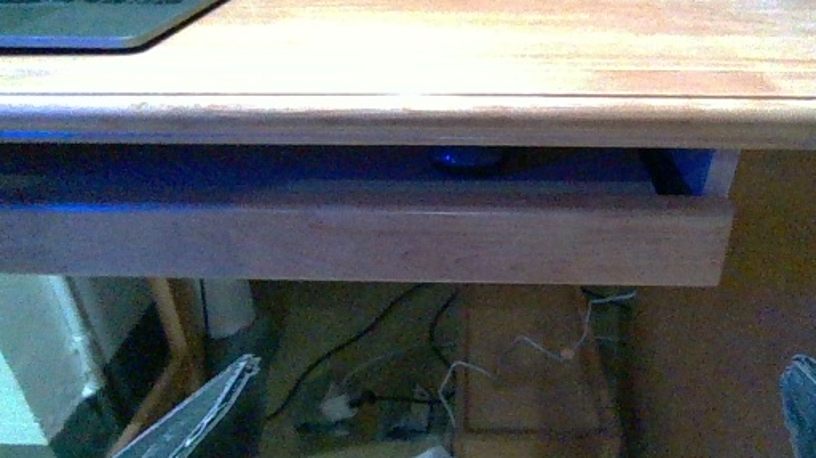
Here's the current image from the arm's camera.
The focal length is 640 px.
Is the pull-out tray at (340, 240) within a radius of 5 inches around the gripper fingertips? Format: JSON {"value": false}
